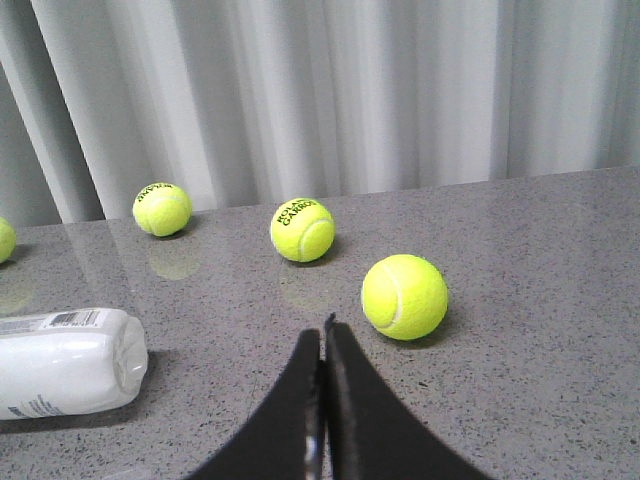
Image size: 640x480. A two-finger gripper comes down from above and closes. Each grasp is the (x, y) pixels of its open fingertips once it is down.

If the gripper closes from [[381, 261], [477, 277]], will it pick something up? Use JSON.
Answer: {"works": false, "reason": "misses"}

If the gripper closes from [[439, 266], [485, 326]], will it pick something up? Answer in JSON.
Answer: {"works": false, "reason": "misses"}

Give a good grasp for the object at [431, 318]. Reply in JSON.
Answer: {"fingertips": [[352, 292], [457, 309]]}

